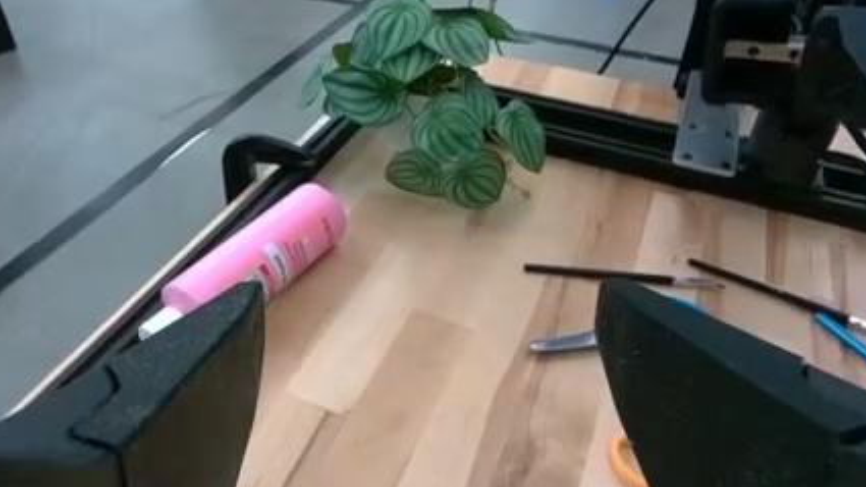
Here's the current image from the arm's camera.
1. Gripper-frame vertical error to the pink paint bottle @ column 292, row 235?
Down by 12.7 centimeters
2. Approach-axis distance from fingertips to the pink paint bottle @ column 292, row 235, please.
~31.9 centimeters
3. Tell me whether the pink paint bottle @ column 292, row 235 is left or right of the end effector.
Left
